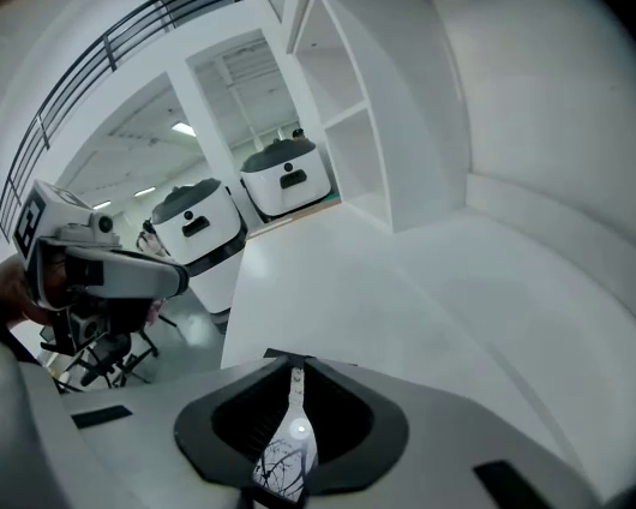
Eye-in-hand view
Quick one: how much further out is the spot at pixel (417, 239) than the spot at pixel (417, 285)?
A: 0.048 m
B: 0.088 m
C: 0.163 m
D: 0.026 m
B: 0.088 m
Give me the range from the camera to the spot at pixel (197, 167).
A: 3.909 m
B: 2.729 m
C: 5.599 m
A: 3.909 m
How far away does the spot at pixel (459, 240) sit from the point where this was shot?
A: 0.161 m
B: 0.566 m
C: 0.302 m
C: 0.302 m
